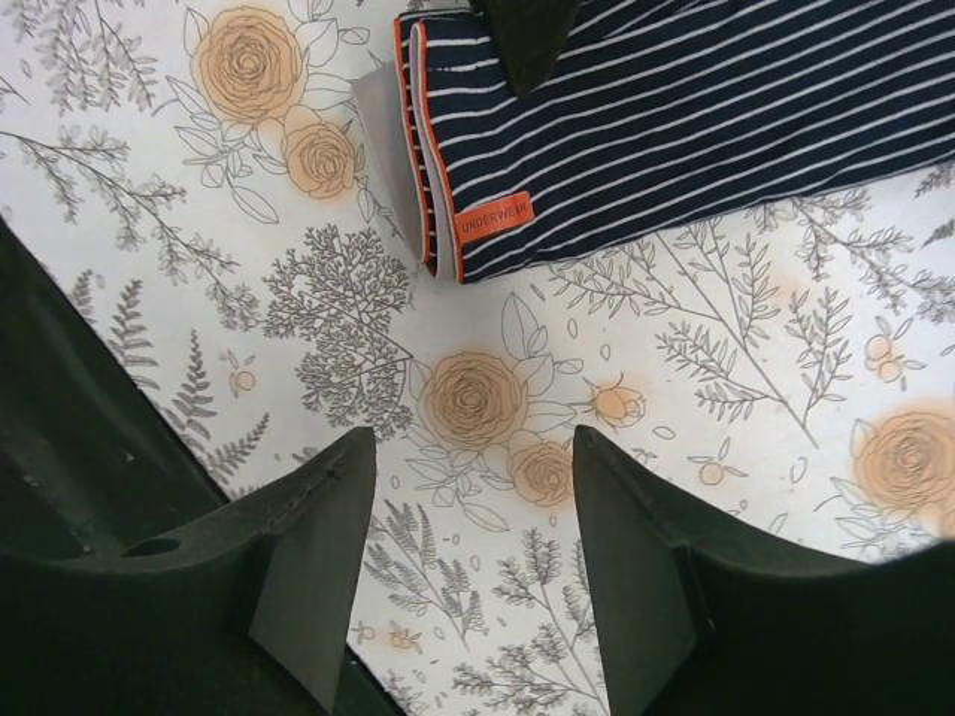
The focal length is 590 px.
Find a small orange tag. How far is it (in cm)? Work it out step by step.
Position in the image: (509, 212)
Opposite edges: (456, 230), (532, 205)
Apparent span = sqrt((532 - 456)**2 + (230 - 205)**2) = 80 px
Physical span ~ 2.9 cm
Distance = focal length * physical span / apparent span = 590 * 2.9 / 80 = 21.4 cm
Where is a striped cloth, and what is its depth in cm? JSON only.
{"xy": [681, 111], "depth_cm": 19.6}
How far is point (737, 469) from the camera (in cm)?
22.9
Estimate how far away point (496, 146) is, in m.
0.20
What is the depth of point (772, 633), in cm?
5.2
